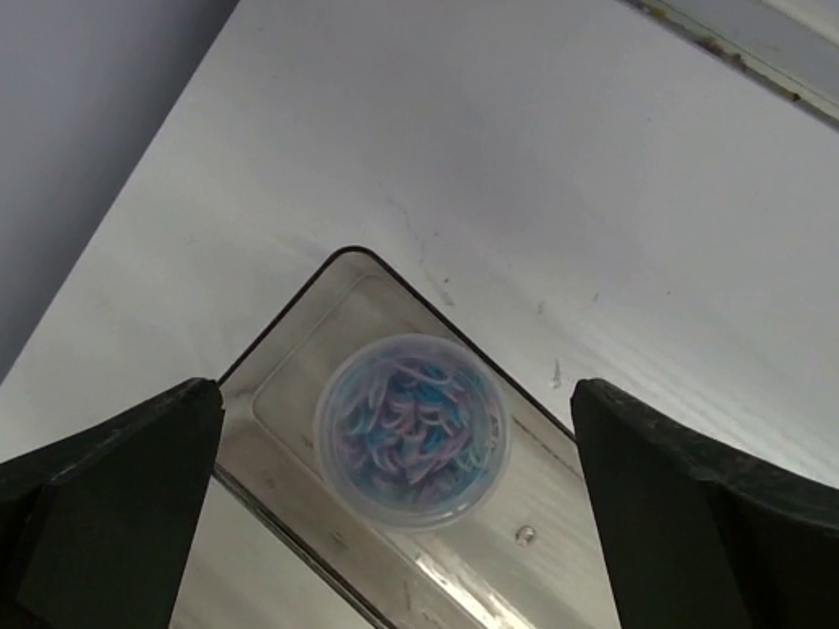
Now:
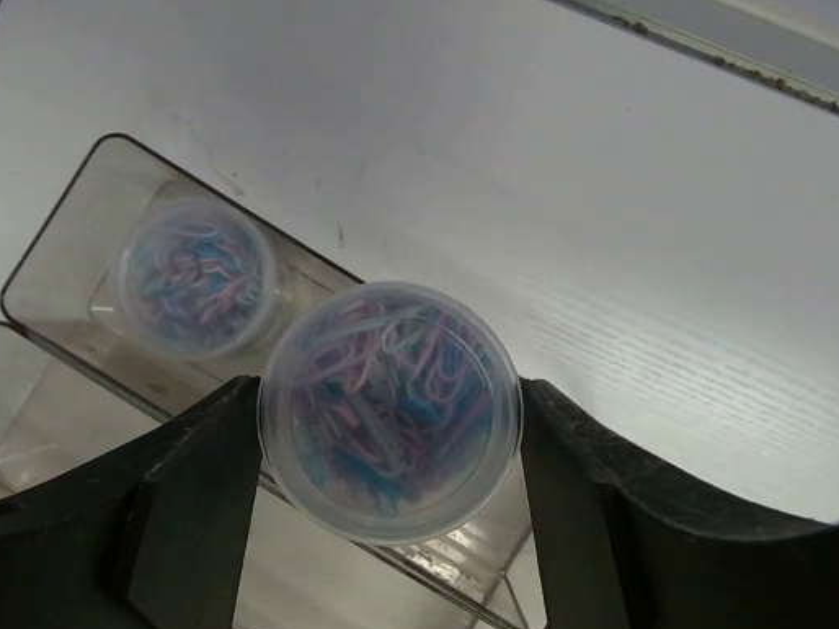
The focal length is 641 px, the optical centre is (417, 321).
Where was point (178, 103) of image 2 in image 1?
[395, 186]
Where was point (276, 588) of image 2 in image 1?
out of view
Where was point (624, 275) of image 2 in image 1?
out of view
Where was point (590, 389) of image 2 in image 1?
hidden
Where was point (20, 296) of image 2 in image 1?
hidden
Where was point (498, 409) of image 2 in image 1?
moved
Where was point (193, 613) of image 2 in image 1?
on the gripper
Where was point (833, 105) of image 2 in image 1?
out of view
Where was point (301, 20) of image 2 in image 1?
[552, 113]
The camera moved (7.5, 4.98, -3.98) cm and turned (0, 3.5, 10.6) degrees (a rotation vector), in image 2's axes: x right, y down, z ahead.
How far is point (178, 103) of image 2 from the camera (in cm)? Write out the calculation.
Same point in image 1: (395, 186)
Lens distortion: small
Corrected for the turn = (395, 186) rotated by (0, -3.5, -10.6) degrees = (331, 195)
Disparity in x = 331 − 178 = 153 px
Pixels from centre = 331 − 417 = -86 px
Depth = (focal length × move right − pixels from centre × move ahead) ÷ disparity = (641 × 7.5 − (-86) × (-3.98)) ÷ 153 = (4807.5 − 342.28) ÷ 153 = 4465.22 ÷ 153 = 29.2 cm
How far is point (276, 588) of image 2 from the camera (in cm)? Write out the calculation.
Same point in image 1: out of view, so can't triangulate
Depth by eye ≈ 28.1 cm
